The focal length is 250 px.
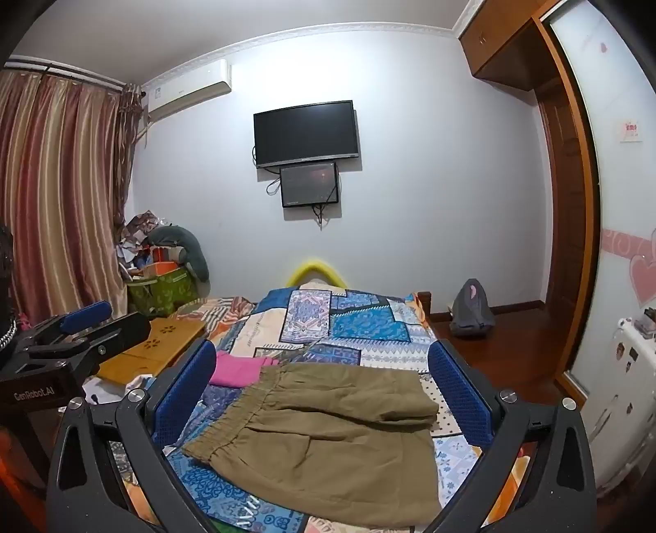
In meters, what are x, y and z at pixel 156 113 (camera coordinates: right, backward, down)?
(-1.506, -1.626, -1.459)

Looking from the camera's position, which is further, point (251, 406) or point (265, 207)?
point (265, 207)

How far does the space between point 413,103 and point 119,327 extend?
2.052m

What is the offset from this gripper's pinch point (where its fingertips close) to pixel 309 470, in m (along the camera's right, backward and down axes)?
(-0.015, -0.133, 0.229)

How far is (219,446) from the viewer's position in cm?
28.8

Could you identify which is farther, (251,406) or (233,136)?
(233,136)

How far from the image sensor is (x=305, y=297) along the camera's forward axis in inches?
41.11

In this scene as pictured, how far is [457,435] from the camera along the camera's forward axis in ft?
1.146

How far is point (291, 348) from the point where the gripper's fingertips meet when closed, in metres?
0.712

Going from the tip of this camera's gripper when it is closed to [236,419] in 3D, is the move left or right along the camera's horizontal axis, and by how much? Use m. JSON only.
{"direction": "left", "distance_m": 0.144}

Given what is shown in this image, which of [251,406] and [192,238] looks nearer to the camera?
[251,406]

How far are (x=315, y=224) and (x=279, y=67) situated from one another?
1347 mm

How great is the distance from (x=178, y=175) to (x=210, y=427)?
212.3 cm

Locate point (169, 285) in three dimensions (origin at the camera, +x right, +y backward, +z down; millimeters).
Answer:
(-1111, -1637, 102)

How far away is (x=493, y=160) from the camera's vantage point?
151.1cm

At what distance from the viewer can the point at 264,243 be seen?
188.3 cm

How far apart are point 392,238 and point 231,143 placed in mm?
1442

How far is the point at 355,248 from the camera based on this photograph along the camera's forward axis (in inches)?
71.59

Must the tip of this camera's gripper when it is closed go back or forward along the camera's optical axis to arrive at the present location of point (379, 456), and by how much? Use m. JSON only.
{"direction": "forward", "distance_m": 0.167}

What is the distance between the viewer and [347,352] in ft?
2.081

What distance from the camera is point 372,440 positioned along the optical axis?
1.095 ft

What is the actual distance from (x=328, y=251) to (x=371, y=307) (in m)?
0.966

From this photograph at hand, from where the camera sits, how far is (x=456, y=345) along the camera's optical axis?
4.970 feet

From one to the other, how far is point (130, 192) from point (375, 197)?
2259 millimetres

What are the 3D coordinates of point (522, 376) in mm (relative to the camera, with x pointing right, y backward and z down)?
(1194, -1038, 618)
